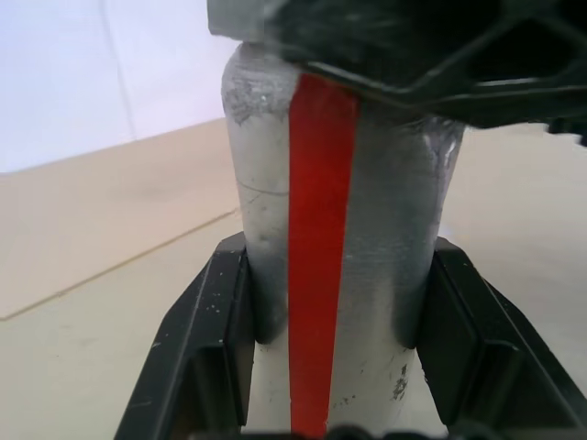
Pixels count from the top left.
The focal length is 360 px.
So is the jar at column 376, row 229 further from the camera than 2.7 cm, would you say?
Yes.
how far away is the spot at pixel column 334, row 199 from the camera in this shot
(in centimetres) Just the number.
5.9
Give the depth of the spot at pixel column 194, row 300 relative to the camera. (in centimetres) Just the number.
6.7
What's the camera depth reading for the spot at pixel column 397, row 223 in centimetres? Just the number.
6.2
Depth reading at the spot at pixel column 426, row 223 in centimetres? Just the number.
6.5
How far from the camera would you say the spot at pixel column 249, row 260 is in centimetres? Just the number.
7.6
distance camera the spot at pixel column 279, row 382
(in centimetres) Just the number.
8.4
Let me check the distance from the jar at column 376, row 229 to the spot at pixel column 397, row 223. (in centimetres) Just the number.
0.4
